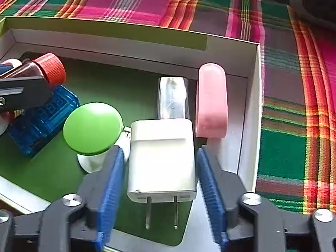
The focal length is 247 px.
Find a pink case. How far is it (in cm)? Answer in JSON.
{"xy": [212, 102], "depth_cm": 14.4}
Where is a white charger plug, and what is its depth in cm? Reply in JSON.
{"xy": [162, 162], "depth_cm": 11.3}
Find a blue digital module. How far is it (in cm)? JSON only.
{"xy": [44, 118], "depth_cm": 15.4}
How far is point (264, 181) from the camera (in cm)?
13.4
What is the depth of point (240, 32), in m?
0.231
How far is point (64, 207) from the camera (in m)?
0.072
